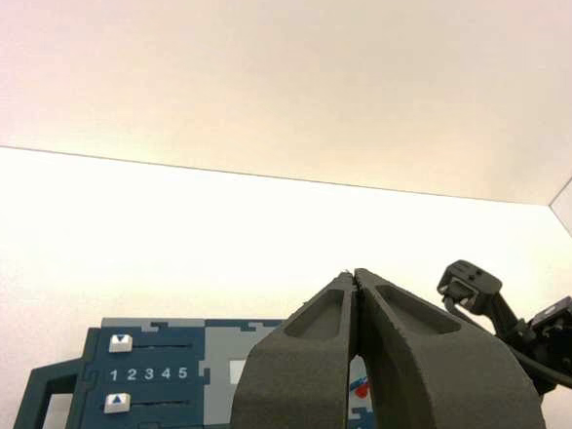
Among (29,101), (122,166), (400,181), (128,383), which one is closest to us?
(128,383)

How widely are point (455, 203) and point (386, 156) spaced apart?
0.205m

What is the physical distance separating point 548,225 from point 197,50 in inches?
31.51

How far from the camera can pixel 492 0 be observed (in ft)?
1.951

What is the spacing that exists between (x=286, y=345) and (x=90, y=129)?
69.7 cm

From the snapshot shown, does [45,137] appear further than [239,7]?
Yes

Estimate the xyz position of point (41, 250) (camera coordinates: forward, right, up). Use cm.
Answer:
(58.1, -31.7, -4.7)

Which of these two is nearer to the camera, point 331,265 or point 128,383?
point 128,383

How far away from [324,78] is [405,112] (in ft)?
0.529

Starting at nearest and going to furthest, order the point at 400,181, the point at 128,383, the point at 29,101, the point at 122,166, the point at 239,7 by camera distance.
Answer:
the point at 128,383, the point at 239,7, the point at 29,101, the point at 122,166, the point at 400,181

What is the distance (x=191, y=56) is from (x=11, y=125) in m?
0.298

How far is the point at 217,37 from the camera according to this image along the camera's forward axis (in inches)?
23.84

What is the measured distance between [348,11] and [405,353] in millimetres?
605

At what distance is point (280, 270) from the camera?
2.106 feet

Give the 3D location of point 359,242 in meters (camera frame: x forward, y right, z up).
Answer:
(0.720, 0.127, -0.048)

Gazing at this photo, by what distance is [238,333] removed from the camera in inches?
18.00

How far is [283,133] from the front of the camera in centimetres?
72.7

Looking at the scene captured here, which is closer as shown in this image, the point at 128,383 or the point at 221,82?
the point at 128,383

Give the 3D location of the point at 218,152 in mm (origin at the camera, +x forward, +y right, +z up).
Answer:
(743, -113, 107)

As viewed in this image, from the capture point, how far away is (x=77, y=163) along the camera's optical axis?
0.707m

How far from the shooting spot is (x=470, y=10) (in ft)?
1.974

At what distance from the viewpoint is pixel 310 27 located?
23.84 inches

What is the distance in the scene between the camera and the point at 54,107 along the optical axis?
660mm
